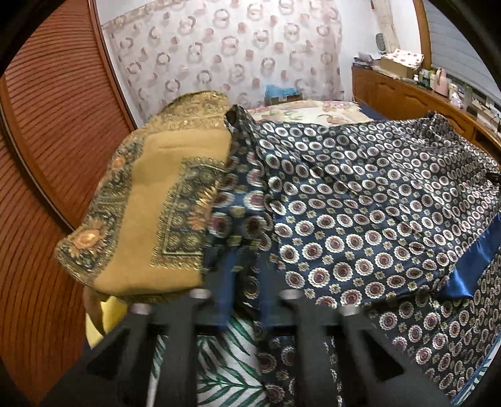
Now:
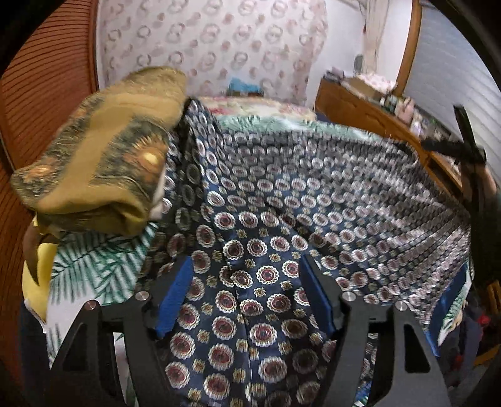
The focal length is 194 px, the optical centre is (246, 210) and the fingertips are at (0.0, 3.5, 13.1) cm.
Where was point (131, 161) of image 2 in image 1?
[201, 228]
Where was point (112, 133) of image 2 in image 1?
[164, 189]
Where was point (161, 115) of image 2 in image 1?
[217, 154]
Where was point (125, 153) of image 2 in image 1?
[190, 218]
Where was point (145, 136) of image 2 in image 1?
[207, 187]
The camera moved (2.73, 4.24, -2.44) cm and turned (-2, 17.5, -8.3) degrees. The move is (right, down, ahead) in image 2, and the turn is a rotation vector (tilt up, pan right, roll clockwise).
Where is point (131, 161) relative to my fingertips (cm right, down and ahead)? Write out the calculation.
Same point in image 1: (201, 228)
Lens distortion: too large to triangulate
Depth by eye ≈ 14.3 cm
Right of the camera ≈ -9.9 cm
Down from the camera ≈ -4.3 cm
From the fingertips = (right, down, depth) − fingertips = (-9.9, -4.3, 14.3) − (0.0, 3.5, 13.1) = (-9.9, -7.8, 1.2) cm
If I closed now, would that point be between the fingertips? no
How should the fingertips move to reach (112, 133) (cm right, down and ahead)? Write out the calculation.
Same point in image 1: (164, 189)
Lens distortion: too large to triangulate
Depth by eye ≈ 15.3 cm
Right of the camera ≈ -13.8 cm
Down from the camera ≈ -7.9 cm
From the fingertips = (right, down, depth) − fingertips = (-13.8, -7.9, 15.3) − (0.0, 3.5, 13.1) = (-13.8, -11.4, 2.2) cm
If I closed now, would that point be between the fingertips? no
